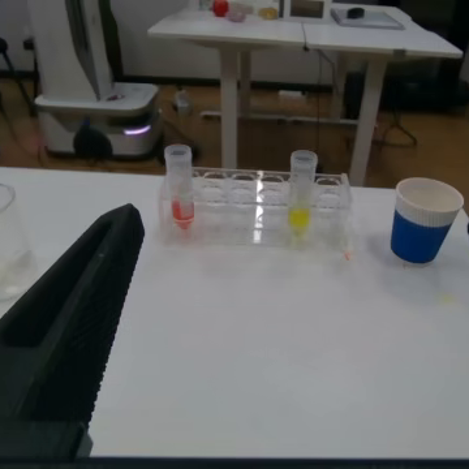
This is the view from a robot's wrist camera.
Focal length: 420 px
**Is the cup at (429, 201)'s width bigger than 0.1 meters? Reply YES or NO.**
NO.

